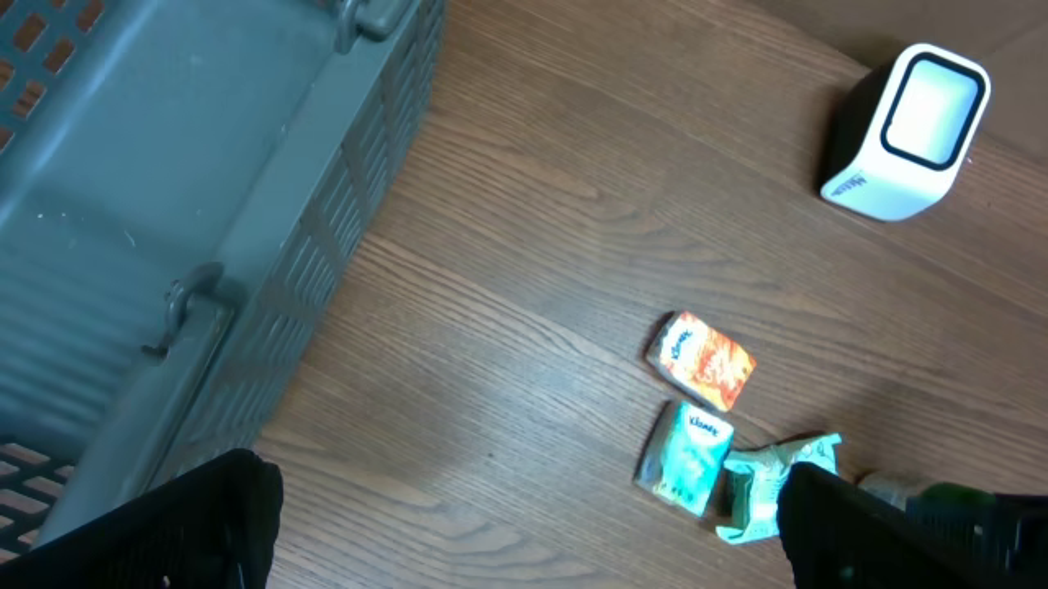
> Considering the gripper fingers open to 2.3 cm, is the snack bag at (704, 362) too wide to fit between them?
Yes.
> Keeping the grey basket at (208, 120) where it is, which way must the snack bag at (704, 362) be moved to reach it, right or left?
Left.
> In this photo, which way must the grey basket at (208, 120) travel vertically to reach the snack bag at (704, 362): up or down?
Down.
